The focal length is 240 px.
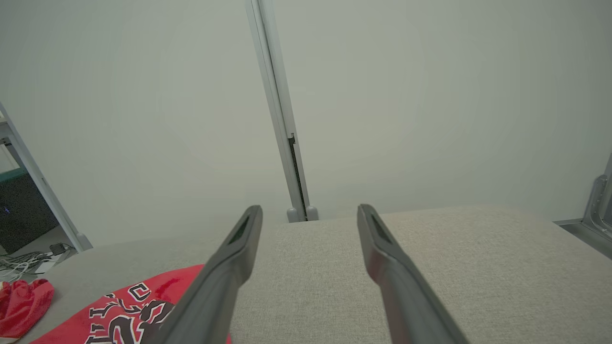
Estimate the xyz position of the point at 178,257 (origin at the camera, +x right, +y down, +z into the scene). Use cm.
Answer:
(-24.4, 12.8, 44.8)

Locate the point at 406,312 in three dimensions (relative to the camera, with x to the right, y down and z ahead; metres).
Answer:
(0.027, 0.032, 0.062)

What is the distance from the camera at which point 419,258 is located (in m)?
0.33

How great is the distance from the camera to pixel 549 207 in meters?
0.75

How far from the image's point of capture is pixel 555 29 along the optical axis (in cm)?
55.2

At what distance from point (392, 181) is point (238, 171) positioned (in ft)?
1.70

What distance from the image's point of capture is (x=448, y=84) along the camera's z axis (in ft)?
2.09

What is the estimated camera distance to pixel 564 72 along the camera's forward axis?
58.8 cm

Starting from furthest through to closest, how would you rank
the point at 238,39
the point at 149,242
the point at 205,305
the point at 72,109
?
the point at 72,109 > the point at 238,39 > the point at 149,242 > the point at 205,305

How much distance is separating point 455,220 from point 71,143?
1215 mm

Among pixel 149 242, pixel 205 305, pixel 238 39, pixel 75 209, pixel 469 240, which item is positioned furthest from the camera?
pixel 75 209

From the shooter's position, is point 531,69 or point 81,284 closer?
point 81,284

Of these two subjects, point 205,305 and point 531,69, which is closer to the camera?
point 205,305

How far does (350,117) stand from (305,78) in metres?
0.17

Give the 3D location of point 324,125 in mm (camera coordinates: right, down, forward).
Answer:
(60, -200, 719)

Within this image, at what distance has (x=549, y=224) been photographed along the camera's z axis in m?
0.37

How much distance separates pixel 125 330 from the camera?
23.0 cm

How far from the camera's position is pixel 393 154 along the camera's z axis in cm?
73.3

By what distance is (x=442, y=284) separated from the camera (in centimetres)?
28.3

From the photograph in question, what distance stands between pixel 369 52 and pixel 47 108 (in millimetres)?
1092

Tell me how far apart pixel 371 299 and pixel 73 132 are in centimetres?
110.1

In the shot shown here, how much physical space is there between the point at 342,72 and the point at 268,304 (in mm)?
612

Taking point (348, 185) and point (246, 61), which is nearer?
point (246, 61)
